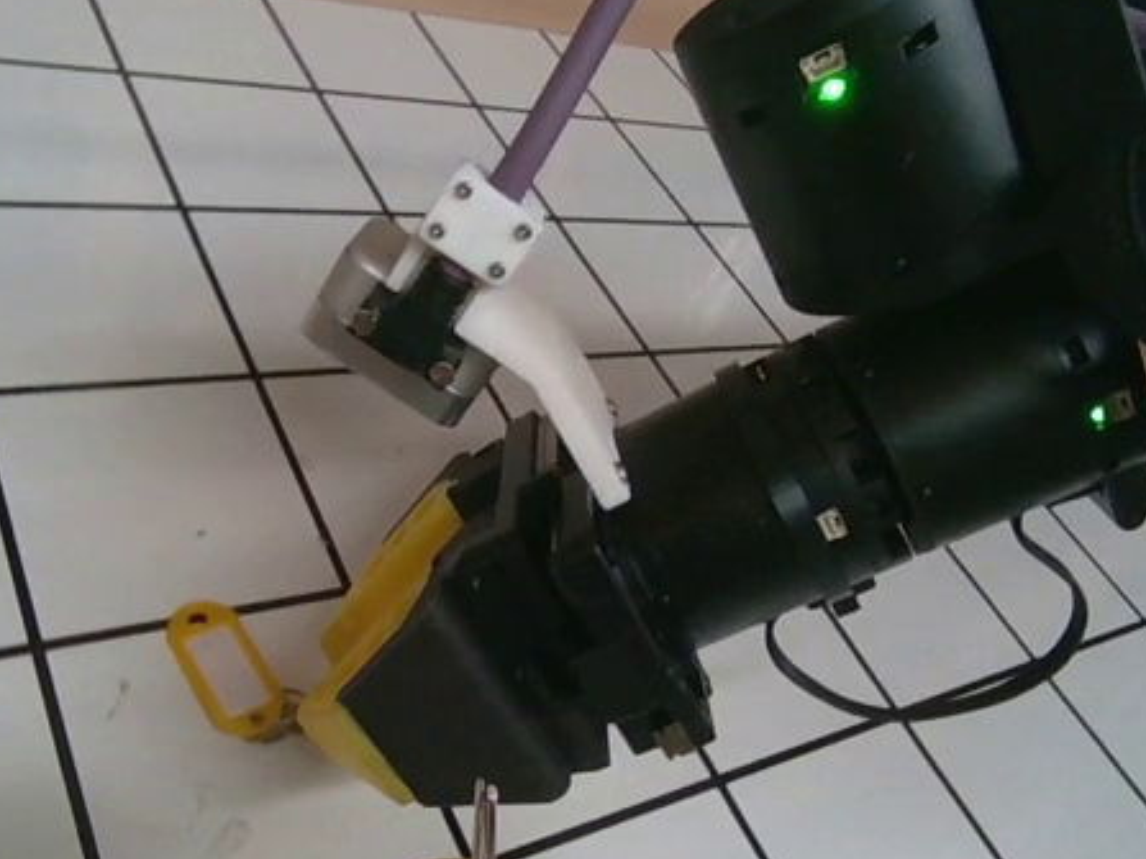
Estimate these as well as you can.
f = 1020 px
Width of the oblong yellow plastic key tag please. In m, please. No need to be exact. 0.02 m wide.
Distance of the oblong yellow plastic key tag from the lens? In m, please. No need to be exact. Roughly 0.31 m from the viewpoint.
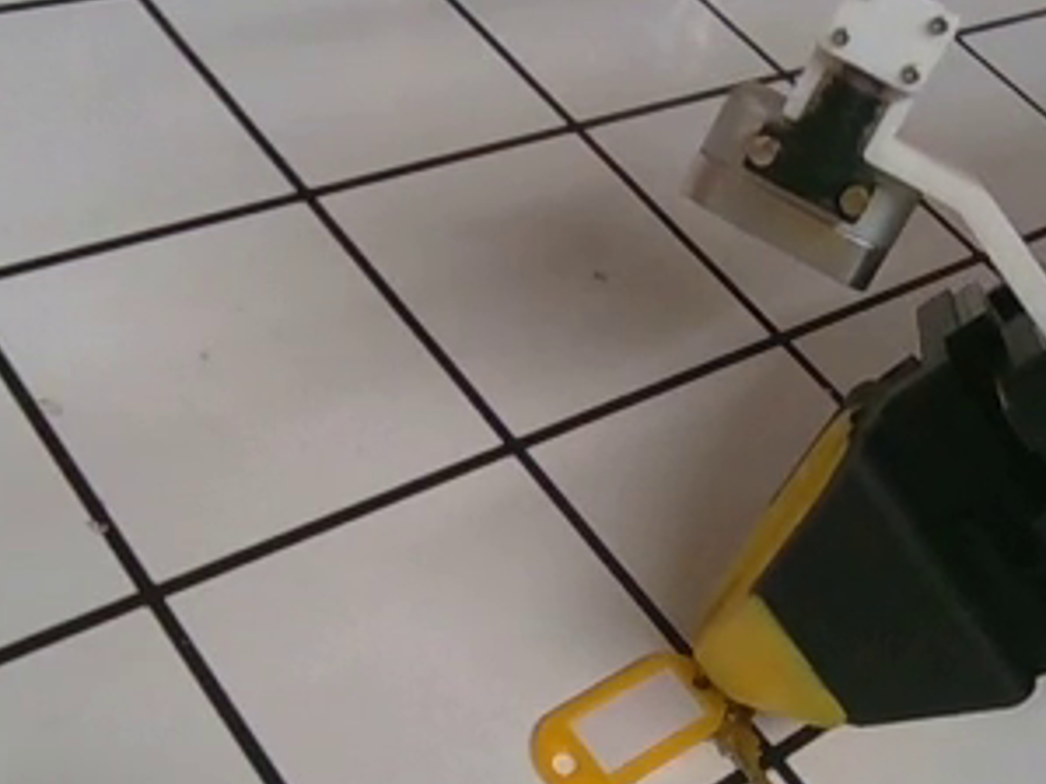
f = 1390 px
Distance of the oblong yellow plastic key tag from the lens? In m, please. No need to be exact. Roughly 0.31 m from the viewpoint.
